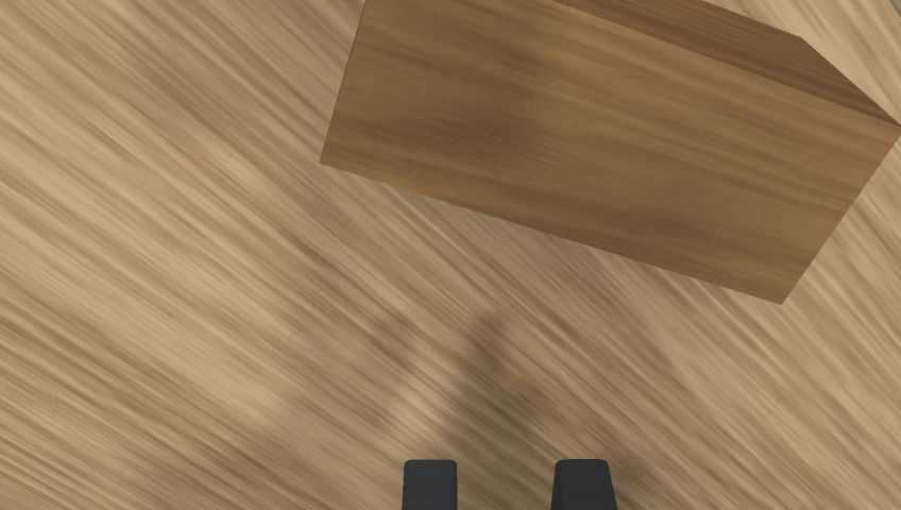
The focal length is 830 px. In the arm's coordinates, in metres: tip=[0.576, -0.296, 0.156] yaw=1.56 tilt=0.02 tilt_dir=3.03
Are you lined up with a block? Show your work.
Block: pixel (615, 128)
Where the gripper would land: (482, 222)
Offset right in the picture ≈ 0.020 m
Offset up in the picture ≈ 0.049 m
Picture right, in the arm's axes = (cos(yaw), sin(yaw)) = (cos(1.56), sin(1.56)) = (0.011, 1.000)
Picture up, in the arm's axes = (-sin(yaw), cos(yaw)) = (-1.000, 0.011)
Move = offset right * picture right + offset up * picture up = 0.020 * (0.011, 1.000) + 0.049 * (-1.000, 0.011) = (-0.049, 0.021) m
Target = tip + move = (0.576, -0.296) + (-0.049, 0.021) = (0.527, -0.275) m
Distance to move = sqrt((-0.049)^2 + 0.021^2) = 0.053 m
Lined up (within 0.02 m)? 0.053 >= 0.02, so no
